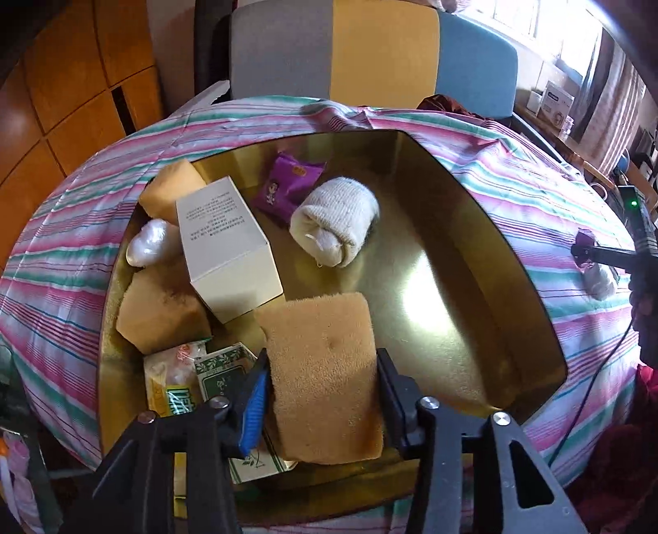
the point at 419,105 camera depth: 52.5 cm
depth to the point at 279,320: 10.9 cm
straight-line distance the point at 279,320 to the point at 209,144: 34.9 cm
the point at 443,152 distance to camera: 30.1 cm
